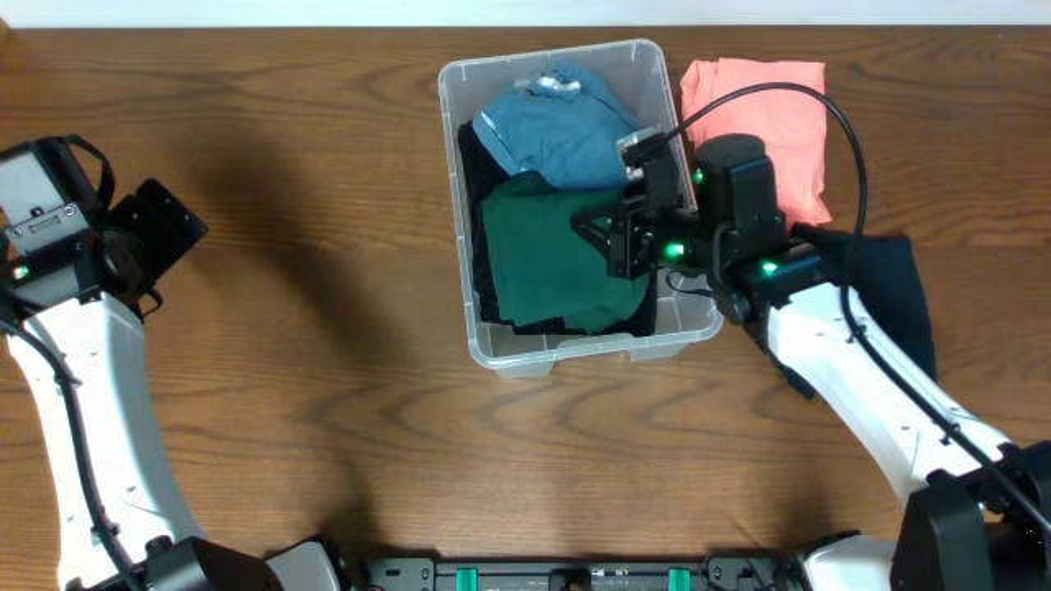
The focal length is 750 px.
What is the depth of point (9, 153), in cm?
51.1
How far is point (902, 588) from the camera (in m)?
0.473
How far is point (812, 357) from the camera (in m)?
0.539
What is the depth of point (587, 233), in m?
0.767
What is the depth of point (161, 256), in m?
0.661
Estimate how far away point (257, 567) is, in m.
0.464
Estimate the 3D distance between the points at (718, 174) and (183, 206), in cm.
47.1
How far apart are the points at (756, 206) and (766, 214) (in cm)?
1.3
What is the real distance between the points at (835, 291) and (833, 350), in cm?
5.9
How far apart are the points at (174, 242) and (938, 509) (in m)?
0.615
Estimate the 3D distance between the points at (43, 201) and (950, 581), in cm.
62.2
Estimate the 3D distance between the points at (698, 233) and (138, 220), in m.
0.492
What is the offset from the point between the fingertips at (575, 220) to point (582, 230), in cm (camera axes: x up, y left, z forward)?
-1.1, -0.6, -1.1
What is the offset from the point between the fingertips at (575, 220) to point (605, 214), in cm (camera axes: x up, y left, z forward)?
0.2, -2.6, -4.9
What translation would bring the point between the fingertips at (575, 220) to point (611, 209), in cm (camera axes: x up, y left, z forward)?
0.5, -3.1, -6.1
